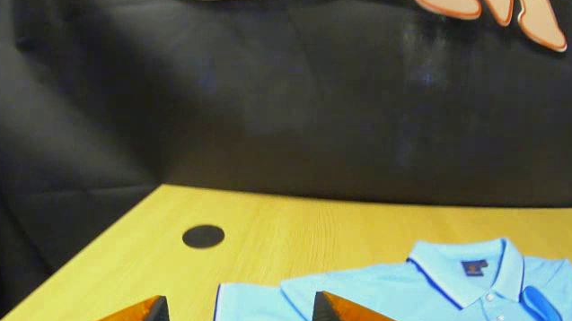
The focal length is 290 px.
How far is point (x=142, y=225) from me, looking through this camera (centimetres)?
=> About 33.6 centimetres.
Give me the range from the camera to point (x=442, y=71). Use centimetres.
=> Around 32.0 centimetres.
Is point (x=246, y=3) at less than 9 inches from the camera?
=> no
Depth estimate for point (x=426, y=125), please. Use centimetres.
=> Estimated at 35.5 centimetres.
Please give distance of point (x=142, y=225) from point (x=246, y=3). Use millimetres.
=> 353 millimetres
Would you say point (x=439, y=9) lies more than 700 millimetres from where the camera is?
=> no
